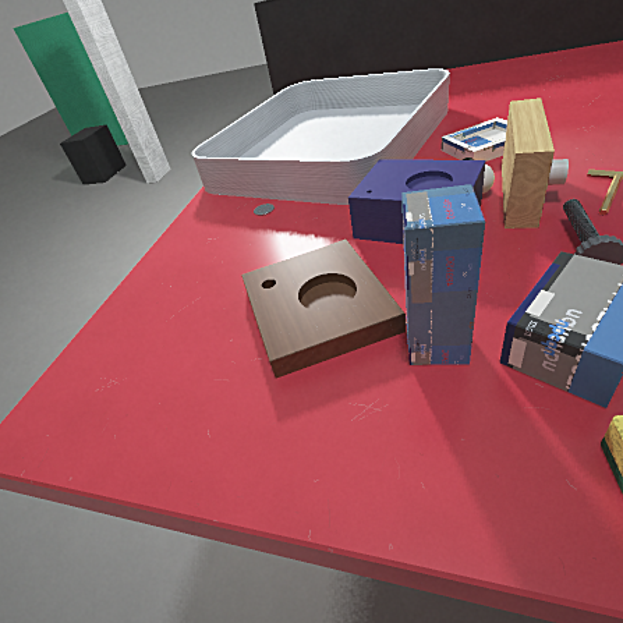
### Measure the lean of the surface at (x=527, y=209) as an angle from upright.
approximately 0°

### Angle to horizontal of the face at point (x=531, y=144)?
approximately 0°

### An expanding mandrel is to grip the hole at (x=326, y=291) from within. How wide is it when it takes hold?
approximately 4.5 centimetres

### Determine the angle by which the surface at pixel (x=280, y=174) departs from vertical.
approximately 0°

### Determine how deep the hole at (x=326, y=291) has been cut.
approximately 0.9 centimetres

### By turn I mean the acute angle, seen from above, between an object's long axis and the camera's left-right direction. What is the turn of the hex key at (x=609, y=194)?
approximately 54°

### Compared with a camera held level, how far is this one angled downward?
approximately 41°

